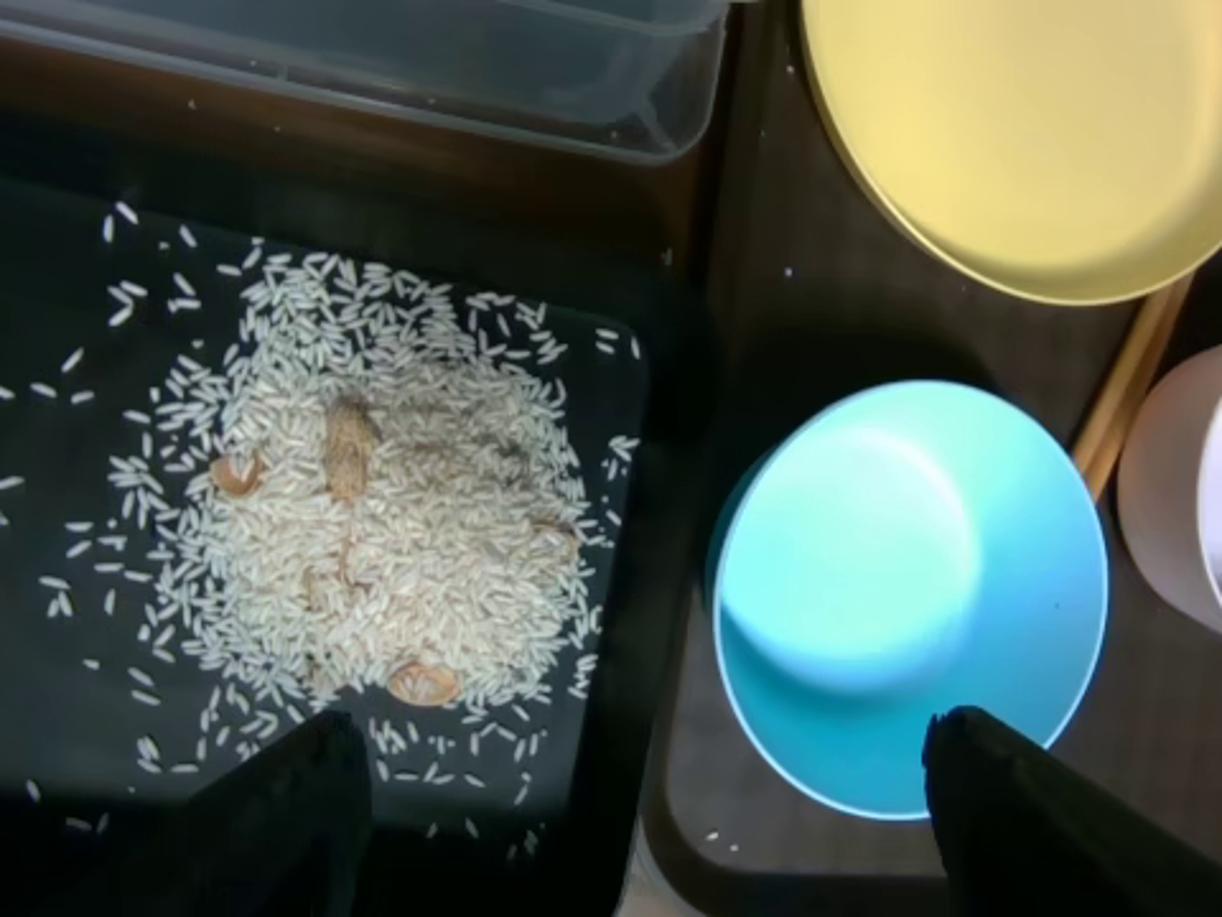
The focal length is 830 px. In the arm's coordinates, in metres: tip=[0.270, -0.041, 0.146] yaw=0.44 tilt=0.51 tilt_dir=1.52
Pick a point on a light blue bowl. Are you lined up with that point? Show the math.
Light blue bowl: pixel (910, 594)
Going straight down, the gripper lands at: (508, 570)
Error right in the picture ≈ 0.128 m
Error up in the picture ≈ -0.012 m
Picture right, in the arm's axes = (cos(yaw), sin(yaw)) = (cos(0.44), sin(0.44)) = (0.905, 0.426)
Picture up, in the arm's axes = (-sin(yaw), cos(yaw)) = (-0.426, 0.905)
Move = error right × picture right + error up × picture up = 0.128 × (0.905, 0.426) + (-0.012) × (-0.426, 0.905) = (0.121, 0.044) m
Goal = tip + move = (0.270, -0.041) + (0.121, 0.044) = (0.391, 0.003) m
Length of the move = √(0.121² + 0.044²) = 0.129 m
Lined up (within 0.02 m)? 0.129 ≥ 0.02, so no
